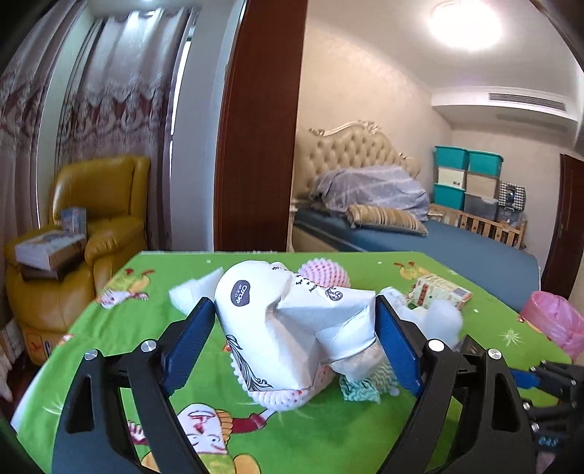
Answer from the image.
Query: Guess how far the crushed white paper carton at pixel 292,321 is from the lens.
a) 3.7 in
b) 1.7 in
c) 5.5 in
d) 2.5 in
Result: a) 3.7 in
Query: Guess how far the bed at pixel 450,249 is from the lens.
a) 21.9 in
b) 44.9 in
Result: b) 44.9 in
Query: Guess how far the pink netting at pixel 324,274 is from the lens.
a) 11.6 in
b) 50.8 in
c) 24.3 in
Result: a) 11.6 in
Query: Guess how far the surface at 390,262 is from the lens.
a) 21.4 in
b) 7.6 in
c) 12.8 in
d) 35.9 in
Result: a) 21.4 in
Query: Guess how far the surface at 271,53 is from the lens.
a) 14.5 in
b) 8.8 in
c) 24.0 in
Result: c) 24.0 in
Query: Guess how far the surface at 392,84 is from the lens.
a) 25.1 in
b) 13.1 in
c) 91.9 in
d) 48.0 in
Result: c) 91.9 in
